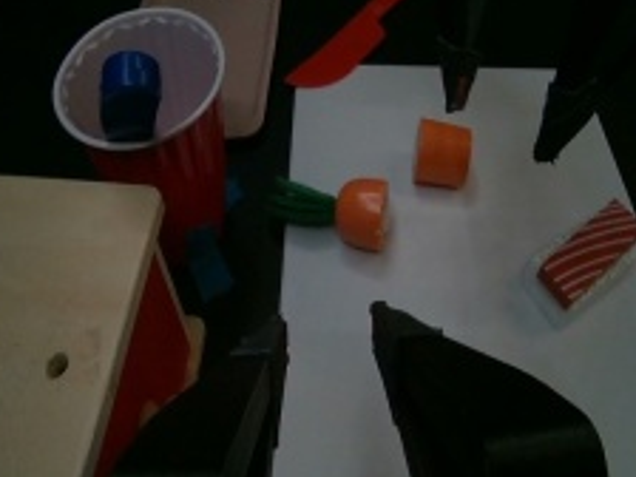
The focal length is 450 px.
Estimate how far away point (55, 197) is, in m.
0.210
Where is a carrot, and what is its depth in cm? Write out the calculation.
Location: (444, 149)
Edges: (419, 151), (469, 156)
Size in pixels = sqrt((469 - 419)^2 + (156 - 151)^2) = 50 px
Physical size: about 3.8 cm
Depth = focal length * physical size / size in pixels = 450 * 3.8 / 50 = 34.2 cm
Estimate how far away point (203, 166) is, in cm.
26.7
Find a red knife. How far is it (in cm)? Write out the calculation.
Location: (364, 32)
Edges: (347, 24), (370, 49)
Size in pixels = sqrt((370 - 347)^2 + (49 - 24)^2) = 34 px
Physical size: about 3.4 cm
Depth = focal length * physical size / size in pixels = 450 * 3.4 / 34 = 45.0 cm
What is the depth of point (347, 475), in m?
0.260
